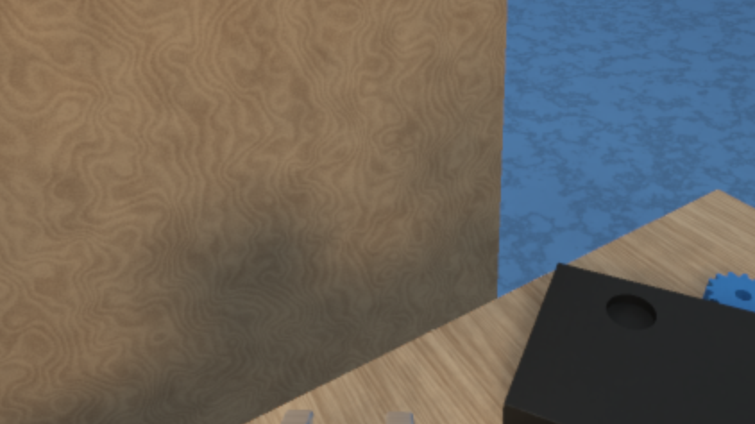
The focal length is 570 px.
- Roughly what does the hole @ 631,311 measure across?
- 2.8 cm
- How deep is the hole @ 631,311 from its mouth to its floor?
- 0.7 cm
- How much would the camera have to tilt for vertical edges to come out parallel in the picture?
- 37 degrees
